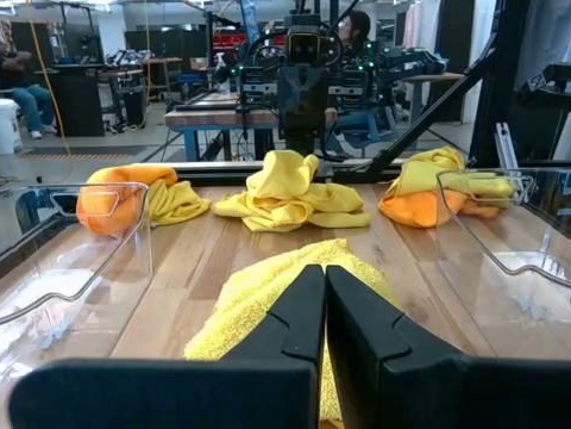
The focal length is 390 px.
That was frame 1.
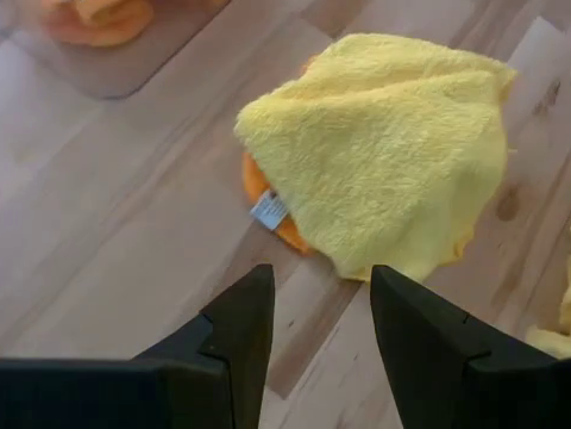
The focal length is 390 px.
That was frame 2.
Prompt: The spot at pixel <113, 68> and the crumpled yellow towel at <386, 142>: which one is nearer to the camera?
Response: the crumpled yellow towel at <386, 142>

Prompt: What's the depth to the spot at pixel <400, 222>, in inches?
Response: 9.4 in

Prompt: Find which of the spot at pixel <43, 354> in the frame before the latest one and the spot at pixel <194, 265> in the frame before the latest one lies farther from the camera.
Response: the spot at pixel <194, 265> in the frame before the latest one

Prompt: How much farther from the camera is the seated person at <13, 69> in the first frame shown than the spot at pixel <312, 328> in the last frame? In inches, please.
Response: 136.5 in

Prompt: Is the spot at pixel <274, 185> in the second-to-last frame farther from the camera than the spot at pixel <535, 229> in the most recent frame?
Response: yes

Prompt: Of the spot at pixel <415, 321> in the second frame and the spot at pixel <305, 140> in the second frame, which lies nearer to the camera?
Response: the spot at pixel <415, 321> in the second frame

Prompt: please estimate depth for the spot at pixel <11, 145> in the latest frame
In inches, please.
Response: 10.3 in

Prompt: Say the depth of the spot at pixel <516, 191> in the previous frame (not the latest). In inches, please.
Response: 23.6 in

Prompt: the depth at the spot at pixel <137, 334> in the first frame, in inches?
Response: 14.2 in

